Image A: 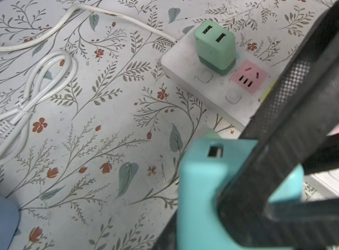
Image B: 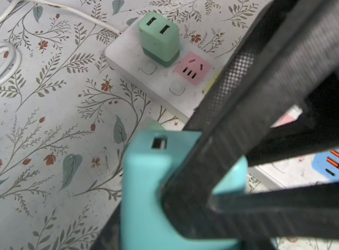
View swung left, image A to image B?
no

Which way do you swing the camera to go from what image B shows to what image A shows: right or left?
left

